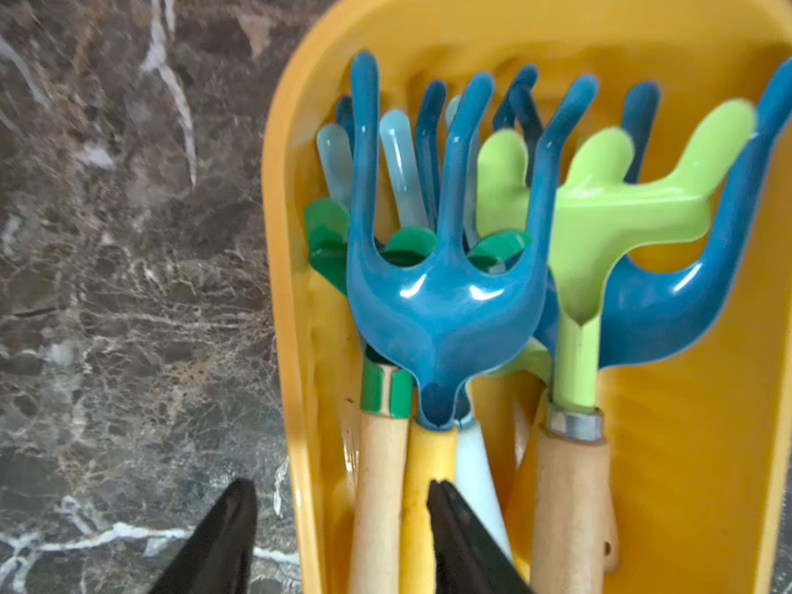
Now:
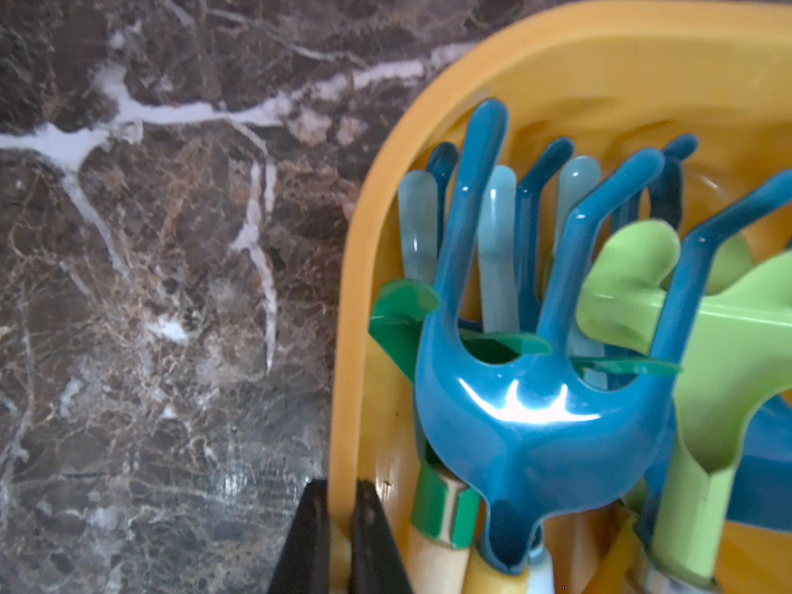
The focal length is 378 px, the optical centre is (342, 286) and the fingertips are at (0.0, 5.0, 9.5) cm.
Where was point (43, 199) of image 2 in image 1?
out of view
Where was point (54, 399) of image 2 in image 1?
out of view
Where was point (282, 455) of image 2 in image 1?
[218, 269]
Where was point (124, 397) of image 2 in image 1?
[62, 229]
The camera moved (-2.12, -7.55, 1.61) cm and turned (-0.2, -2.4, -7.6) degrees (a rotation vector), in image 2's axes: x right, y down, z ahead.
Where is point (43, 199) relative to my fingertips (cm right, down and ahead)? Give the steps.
Same point in image 1: out of view, so can't triangulate
Depth by eye ~ 12.8 cm
Right of the camera = (x - centre x) * depth / focal length = (43 - 342) * 12.8 / 378 = -10.1 cm
Down from the camera = (y - centre y) * depth / focal length = (199 - 286) * 12.8 / 378 = -2.9 cm
Offset = (right, down, depth) - fingertips = (-10.1, -2.9, 12.8) - (0.0, 5.0, 9.5) = (-10.1, -7.9, 3.3) cm
Is that point where the fingertips would close? no
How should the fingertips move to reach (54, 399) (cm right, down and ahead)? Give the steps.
Same point in image 1: out of view, so can't triangulate
Depth by eye ~ 14.1 cm
Right of the camera ~ -10.8 cm
Down from the camera ~ 3.9 cm
Offset = (right, down, depth) - fingertips = (-10.8, 3.9, 14.1) - (0.0, 5.0, 9.5) = (-10.8, -1.1, 4.6) cm
Is that point where the fingertips would close? no
